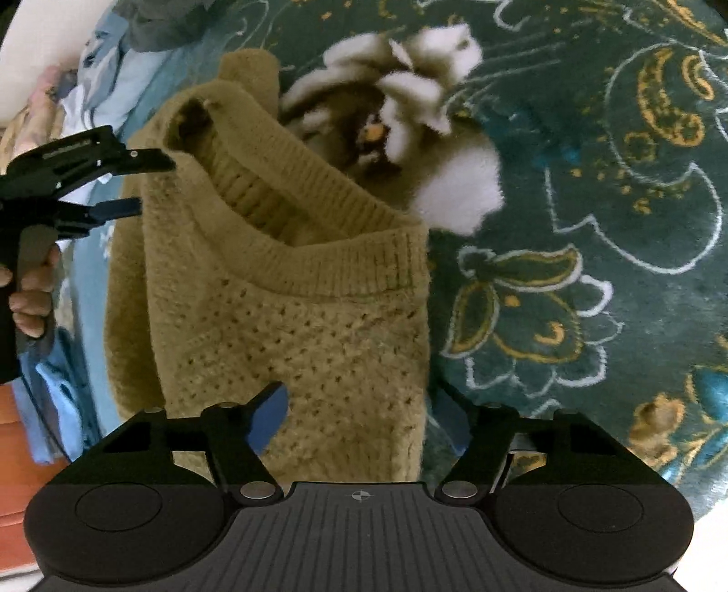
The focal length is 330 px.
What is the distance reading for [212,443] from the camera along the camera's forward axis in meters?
0.073

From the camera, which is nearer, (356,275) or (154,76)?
(356,275)

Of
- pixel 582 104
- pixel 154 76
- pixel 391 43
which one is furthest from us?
pixel 154 76

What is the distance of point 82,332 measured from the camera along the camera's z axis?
1.647ft

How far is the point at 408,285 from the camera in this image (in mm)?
132

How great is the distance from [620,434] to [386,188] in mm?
166

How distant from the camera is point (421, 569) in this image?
38 mm

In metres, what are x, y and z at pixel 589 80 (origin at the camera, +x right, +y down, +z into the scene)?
(0.110, -0.110, 0.106)

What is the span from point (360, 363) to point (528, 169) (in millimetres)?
112

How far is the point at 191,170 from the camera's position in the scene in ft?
0.609

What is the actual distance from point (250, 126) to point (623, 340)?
21.9cm

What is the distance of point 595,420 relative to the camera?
0.121 meters

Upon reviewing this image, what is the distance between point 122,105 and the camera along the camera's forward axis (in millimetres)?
347

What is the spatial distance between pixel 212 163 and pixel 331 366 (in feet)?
0.492

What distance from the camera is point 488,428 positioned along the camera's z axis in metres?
0.080

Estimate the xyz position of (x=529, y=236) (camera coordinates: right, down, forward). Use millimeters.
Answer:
(73, -33, 132)

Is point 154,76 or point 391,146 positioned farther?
point 154,76

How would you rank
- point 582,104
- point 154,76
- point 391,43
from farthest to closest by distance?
point 154,76 → point 391,43 → point 582,104

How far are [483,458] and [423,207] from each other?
12.1 cm

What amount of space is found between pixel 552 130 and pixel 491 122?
30 mm

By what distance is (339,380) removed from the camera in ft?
0.449

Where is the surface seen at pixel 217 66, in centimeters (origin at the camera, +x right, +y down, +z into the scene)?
(-14.3, -24.5, 25.4)

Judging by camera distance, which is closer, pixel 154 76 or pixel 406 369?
pixel 406 369
